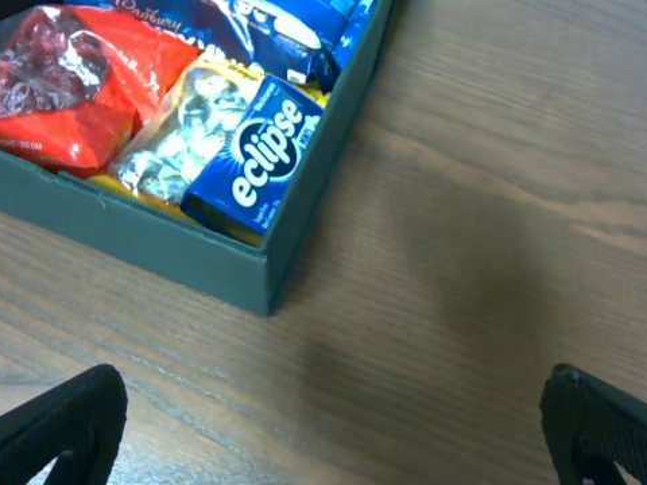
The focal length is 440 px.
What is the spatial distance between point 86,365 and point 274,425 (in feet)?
0.290

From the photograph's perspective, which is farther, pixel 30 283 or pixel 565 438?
pixel 30 283

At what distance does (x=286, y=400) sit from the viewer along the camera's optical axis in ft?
0.656

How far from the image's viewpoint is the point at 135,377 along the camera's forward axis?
197 mm

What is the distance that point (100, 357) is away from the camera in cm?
19.9

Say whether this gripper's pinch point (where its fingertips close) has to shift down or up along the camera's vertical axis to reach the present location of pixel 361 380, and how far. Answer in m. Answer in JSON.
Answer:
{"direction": "down", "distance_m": 0.031}

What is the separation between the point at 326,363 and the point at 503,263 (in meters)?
0.114

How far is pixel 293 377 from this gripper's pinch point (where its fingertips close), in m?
0.114

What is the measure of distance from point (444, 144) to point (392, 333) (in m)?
0.126

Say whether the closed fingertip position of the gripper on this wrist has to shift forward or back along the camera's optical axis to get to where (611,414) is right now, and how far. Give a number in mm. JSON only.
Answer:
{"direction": "back", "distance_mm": 22}

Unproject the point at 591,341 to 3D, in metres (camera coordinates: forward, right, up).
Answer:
(0.228, 0.141, -0.052)

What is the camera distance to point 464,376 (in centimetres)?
21.3

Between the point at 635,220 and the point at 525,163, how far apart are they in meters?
0.075

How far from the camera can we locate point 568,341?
227mm

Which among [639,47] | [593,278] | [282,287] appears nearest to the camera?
[282,287]

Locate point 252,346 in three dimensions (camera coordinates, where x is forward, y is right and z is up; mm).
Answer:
(208, -33, -50)

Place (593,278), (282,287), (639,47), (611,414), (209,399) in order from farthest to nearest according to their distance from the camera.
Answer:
(639,47) > (593,278) > (282,287) > (209,399) > (611,414)

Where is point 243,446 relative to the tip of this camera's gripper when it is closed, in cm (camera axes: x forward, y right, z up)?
(9.5, -3.6, -5.4)

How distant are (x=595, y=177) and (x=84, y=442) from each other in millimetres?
302

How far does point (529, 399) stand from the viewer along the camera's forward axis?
21.2 cm

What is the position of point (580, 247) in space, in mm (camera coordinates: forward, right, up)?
(252, 150, -3)

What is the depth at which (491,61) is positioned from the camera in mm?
309

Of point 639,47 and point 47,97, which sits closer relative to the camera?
point 47,97

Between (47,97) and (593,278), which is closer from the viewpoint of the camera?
(47,97)

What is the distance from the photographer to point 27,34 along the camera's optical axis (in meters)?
0.213

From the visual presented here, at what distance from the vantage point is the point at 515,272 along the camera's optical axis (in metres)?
0.240

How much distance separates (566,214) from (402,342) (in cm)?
13.4
